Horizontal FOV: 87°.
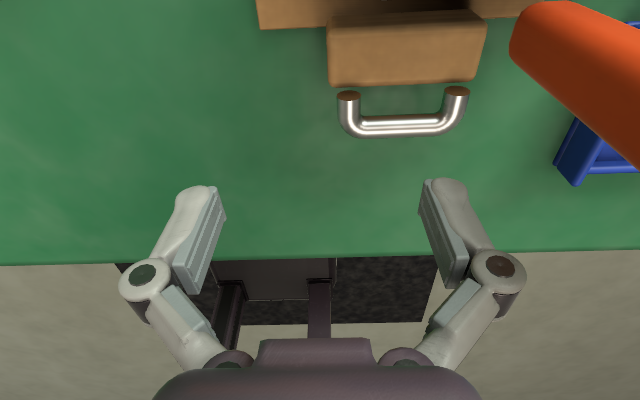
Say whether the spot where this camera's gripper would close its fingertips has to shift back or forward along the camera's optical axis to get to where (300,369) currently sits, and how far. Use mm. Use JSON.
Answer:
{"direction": "back", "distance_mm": 61}

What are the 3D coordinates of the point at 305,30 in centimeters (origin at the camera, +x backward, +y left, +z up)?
(-17.7, 0.8, 8.9)

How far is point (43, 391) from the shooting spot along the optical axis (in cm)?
288.0

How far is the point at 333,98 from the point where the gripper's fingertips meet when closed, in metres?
0.102

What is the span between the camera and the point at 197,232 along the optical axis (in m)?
0.100

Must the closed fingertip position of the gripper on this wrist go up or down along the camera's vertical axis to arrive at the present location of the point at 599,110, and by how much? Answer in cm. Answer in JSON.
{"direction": "up", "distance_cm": 1.8}

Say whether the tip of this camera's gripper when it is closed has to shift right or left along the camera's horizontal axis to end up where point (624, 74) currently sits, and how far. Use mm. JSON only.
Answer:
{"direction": "right", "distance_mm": 59}

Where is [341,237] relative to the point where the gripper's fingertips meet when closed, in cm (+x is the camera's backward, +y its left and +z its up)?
(-16.5, -1.8, -3.3)

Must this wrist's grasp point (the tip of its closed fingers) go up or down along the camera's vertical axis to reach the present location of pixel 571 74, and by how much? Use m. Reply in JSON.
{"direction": "up", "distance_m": 0.028}

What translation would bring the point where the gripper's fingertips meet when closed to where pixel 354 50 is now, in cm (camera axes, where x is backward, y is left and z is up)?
(-3.4, -1.6, 6.7)

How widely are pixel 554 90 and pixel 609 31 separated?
0.015 metres

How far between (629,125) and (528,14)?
5.1 cm

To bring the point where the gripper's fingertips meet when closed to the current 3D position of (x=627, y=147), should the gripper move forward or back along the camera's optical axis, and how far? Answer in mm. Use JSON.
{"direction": "back", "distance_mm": 55}

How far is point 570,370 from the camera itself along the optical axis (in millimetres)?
2532

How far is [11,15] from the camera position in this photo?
0.173 metres

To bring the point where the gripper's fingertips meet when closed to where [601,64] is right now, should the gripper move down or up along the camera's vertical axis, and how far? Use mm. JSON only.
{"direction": "up", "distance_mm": 27}

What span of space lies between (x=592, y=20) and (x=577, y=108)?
0.023 metres

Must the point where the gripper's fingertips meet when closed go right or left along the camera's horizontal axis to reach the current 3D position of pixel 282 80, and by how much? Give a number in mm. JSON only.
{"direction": "left", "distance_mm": 22}

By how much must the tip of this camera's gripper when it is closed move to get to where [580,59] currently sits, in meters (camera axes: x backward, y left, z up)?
(0.044, -0.059, 0.031)

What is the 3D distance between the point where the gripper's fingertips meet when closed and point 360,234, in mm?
168
